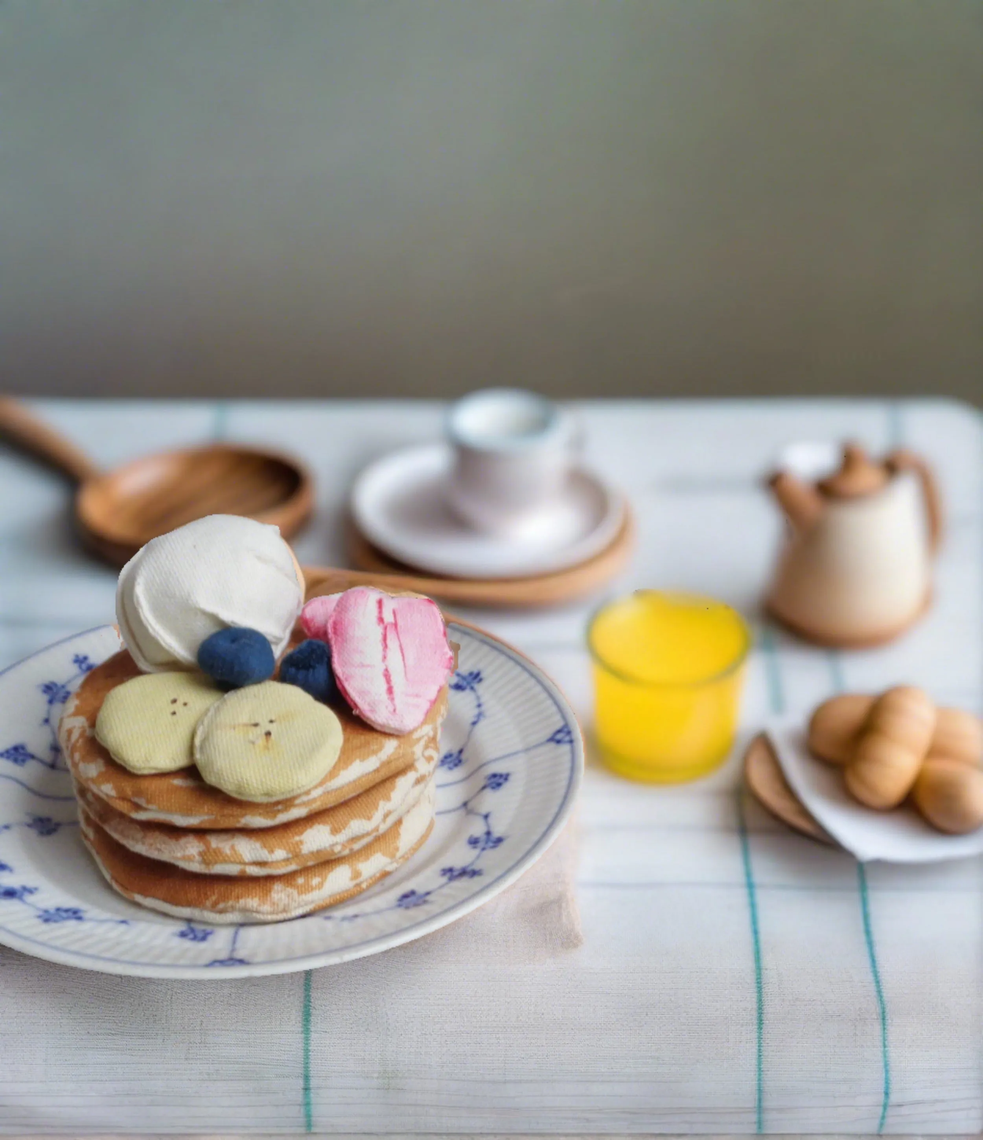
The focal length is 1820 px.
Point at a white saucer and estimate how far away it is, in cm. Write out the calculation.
Location: (461, 548)
Endpoints: (351, 505), (613, 537)
Size in pixels = √((613 - 351)² + (537 - 505)²) = 264 px
True size ≈ 11.8 cm
Distance from the camera = focal length · true size / size in pixels = 1820 · 11.8 / 264 = 81.3 cm
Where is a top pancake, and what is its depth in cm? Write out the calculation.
Location: (209, 800)
Endpoints: (65, 756), (435, 746)
Size in pixels = √((435 - 65)² + (756 - 746)²) = 370 px
True size ≈ 11.3 cm
Distance from the camera = focal length · true size / size in pixels = 1820 · 11.3 / 370 = 55.6 cm
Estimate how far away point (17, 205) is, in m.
0.94
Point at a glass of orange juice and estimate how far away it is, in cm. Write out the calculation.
Location: (667, 683)
Endpoints: (660, 781), (672, 594)
Size in pixels = √((672 - 660)² + (781 - 594)²) = 187 px
True size ≈ 6.9 cm
Distance from the camera = focal length · true size / size in pixels = 1820 · 6.9 / 187 = 67.2 cm
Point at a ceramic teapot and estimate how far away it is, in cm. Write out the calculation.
Location: (855, 548)
Endpoints: (819, 642), (897, 450)
Size in pixels = √((897 - 819)² + (642 - 450)²) = 207 px
True size ≈ 8.3 cm
Distance from the camera = focal length · true size / size in pixels = 1820 · 8.3 / 207 = 73.0 cm
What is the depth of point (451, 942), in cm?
59.8
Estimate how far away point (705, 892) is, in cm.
62.5
